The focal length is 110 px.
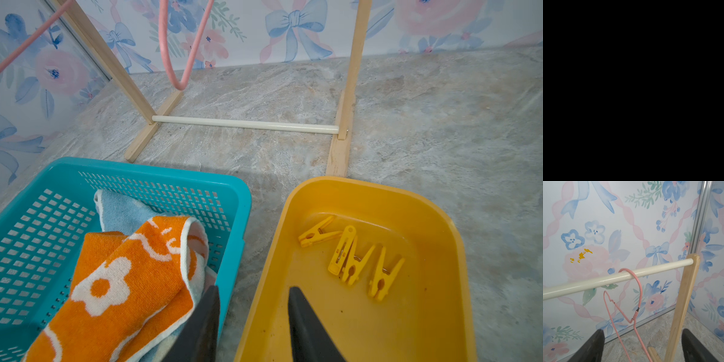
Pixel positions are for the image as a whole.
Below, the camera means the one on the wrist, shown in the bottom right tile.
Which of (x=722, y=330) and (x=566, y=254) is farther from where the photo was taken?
(x=722, y=330)

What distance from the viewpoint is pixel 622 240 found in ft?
1.439

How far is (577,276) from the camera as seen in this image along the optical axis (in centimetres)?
41.8

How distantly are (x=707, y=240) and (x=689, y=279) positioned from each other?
454 mm

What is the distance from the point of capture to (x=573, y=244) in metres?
0.376

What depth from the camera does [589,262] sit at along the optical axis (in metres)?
0.418

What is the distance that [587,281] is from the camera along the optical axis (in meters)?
0.152

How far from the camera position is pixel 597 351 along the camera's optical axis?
84 mm

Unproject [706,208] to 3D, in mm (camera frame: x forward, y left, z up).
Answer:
(514, -365, 297)

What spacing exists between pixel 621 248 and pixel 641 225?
0.124 meters

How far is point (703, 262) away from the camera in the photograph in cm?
58.7

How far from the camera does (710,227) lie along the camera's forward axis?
0.516m

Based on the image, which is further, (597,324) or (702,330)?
(702,330)

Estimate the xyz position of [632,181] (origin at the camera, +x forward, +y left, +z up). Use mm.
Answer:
(378, 2, 289)

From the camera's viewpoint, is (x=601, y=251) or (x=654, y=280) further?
(x=654, y=280)

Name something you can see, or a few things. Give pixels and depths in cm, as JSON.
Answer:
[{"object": "post", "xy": [683, 302], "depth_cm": 23.9}]

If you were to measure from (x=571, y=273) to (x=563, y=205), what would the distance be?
198 millimetres

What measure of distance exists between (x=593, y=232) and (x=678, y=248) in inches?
17.10
